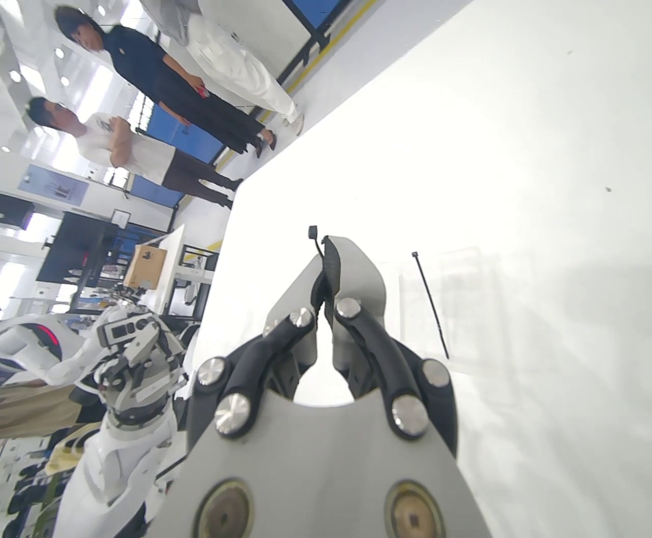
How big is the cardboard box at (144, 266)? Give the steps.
True size ≈ 28.0 cm
Endpoints: (139, 287), (151, 246)
Size in pixels = √((151 − 139)² + (287 − 246)²) = 43 px
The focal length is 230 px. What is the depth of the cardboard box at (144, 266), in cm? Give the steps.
Depth = focal length × true size / size in pixels = 230 × 28.0 / 43 = 149.8 cm
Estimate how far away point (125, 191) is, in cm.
377.9
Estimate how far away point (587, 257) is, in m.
0.166
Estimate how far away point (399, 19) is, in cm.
139.6
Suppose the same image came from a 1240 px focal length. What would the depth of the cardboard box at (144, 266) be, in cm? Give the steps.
Depth = focal length × true size / size in pixels = 1240 × 28.0 / 43 = 807.4 cm
